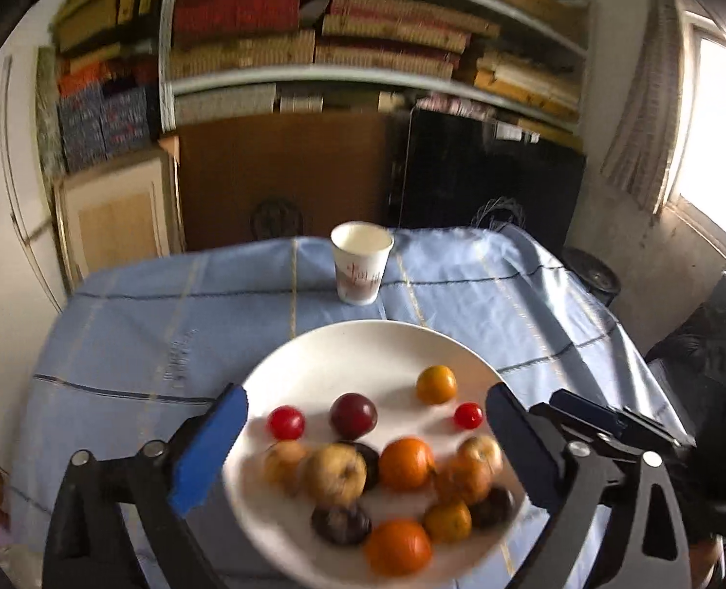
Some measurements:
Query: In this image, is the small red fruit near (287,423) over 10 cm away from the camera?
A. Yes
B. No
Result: A.
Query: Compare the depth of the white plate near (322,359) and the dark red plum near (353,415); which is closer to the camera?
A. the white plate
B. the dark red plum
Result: B.
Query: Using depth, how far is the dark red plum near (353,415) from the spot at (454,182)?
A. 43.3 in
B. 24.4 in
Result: A.
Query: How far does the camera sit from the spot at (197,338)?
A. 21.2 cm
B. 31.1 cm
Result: B.
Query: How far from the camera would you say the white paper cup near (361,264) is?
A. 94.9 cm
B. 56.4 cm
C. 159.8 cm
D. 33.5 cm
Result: D.
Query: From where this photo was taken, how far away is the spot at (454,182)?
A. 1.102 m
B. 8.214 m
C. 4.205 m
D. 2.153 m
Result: A.
